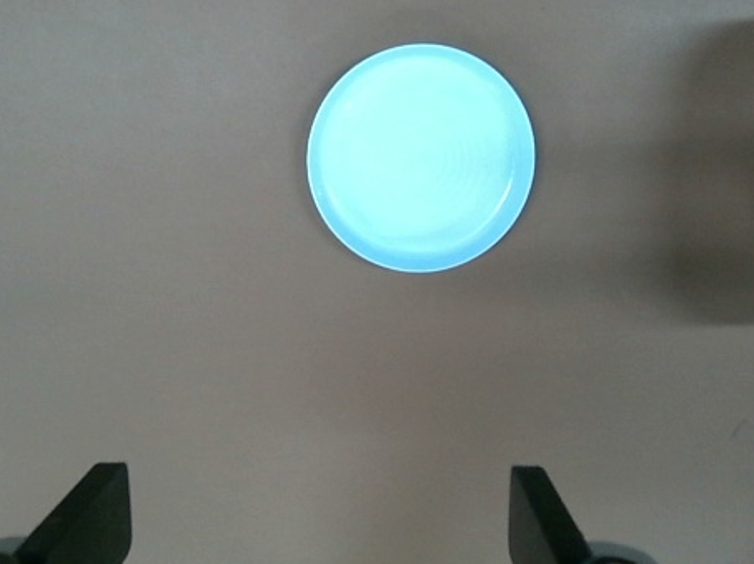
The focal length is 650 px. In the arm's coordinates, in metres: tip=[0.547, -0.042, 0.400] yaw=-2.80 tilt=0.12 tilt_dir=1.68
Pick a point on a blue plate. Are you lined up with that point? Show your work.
Blue plate: at (421, 157)
Where the gripper would land: (360, 236)
Offset right in the image ≈ 0.051 m
Offset up in the image ≈ 0.067 m
Image right, in the arm's axes = (cos(yaw), sin(yaw)) = (cos(-2.80), sin(-2.80)) = (-0.942, -0.335)
Image up, in the arm's axes = (-sin(yaw), cos(yaw)) = (0.335, -0.942)
Move = offset right · image right + offset up · image up = 0.051 · (-0.942, -0.335) + 0.067 · (0.335, -0.942) = (-0.026, -0.080) m
Goal = tip + move = (0.547, -0.042) + (-0.026, -0.080) = (0.521, -0.122) m
Distance to move = √((-0.026)² + (-0.080)²) = 0.084 m
Lined up (within 0.02 m)? 0.084 ≥ 0.02, so no
